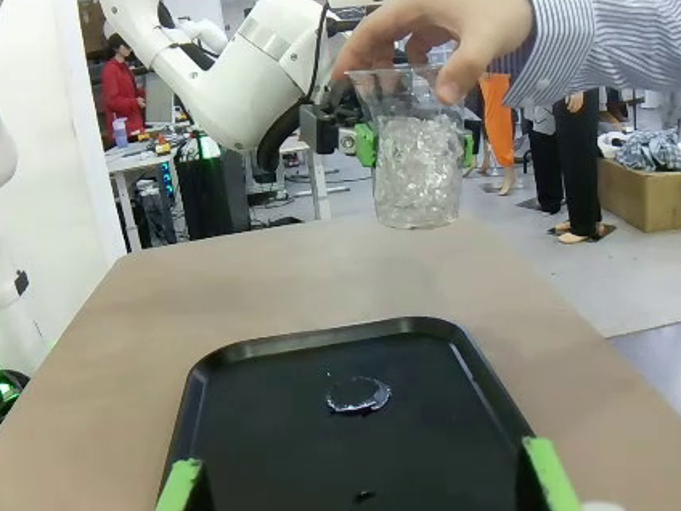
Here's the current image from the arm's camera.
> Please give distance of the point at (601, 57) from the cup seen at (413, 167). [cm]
15.6
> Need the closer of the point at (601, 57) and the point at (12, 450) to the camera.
point at (601, 57)
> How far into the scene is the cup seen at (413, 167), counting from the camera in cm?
37.1
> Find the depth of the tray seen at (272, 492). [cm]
36.5
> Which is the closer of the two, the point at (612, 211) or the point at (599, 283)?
point at (599, 283)
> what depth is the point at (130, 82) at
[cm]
418.4
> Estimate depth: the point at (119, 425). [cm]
46.6
